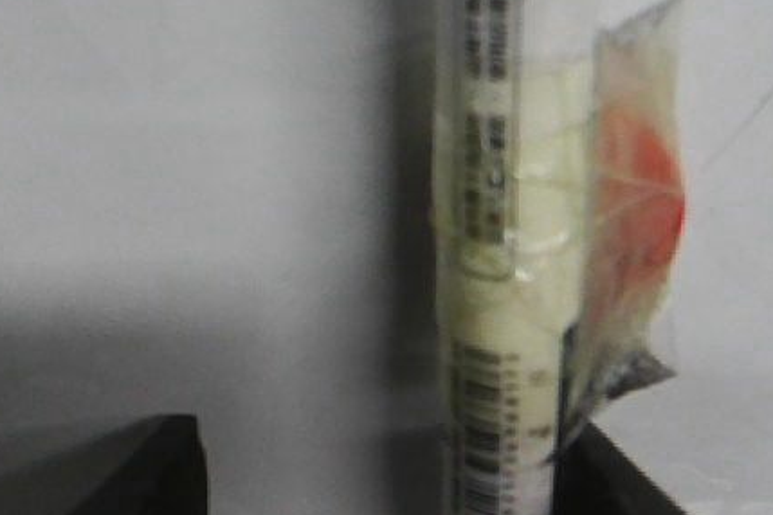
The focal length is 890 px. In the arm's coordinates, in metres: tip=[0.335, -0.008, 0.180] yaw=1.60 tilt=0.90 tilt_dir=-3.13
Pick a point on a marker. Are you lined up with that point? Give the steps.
Marker: at (516, 29)
Spot straight below the gripper: (371, 510)
Error right in the picture ≈ 0.010 m
Error up in the picture ≈ 0.024 m
Picture right, in the arm's axes = (cos(yaw), sin(yaw)) = (cos(1.60), sin(1.60)) = (-0.029, 1.000)
Picture up, in the arm's axes = (-sin(yaw), cos(yaw)) = (-1.000, -0.029)
Move = error right × picture right + error up × picture up = 0.010 × (-0.029, 1.000) + 0.024 × (-1.000, -0.029) = (-0.024, 0.009) m
Goal = tip + move = (0.335, -0.008) + (-0.024, 0.009) = (0.311, 0.001) m
Distance to move = √((-0.024)² + 0.009²) = 0.026 m
Lined up (within 0.02 m)? 0.026 ≥ 0.02, so no
